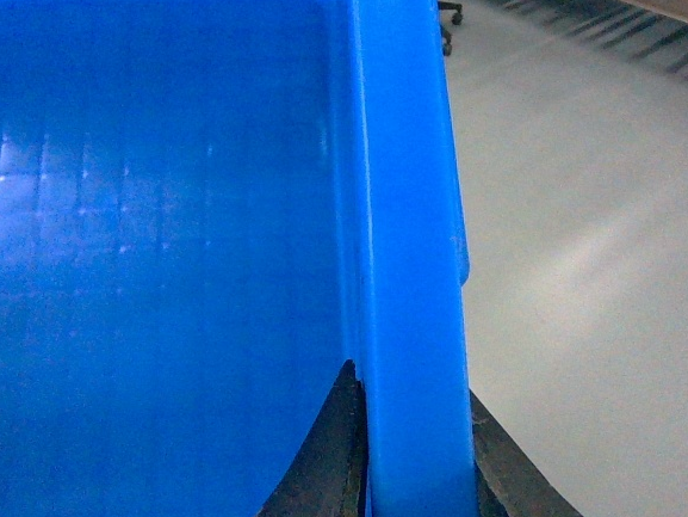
Operator: distance camera the spot at pixel (426, 110)
a. 157 mm
b. 83 mm
Robot: b
Operator: distance camera the spot at pixel (209, 449)
a. 142 mm
b. 217 mm
c. 93 mm
d. 331 mm
Robot: b
Operator: distance camera the spot at pixel (125, 110)
a. 486 mm
b. 916 mm
c. 258 mm
Robot: c
Operator: distance camera the spot at pixel (205, 66)
a. 261 mm
b. 571 mm
Robot: a
Operator: distance camera the spot at pixel (20, 454)
a. 331 mm
b. 502 mm
c. 218 mm
d. 763 mm
Robot: c
Operator: distance camera the spot at pixel (211, 387)
a. 222 mm
b. 426 mm
c. 116 mm
d. 819 mm
Robot: a
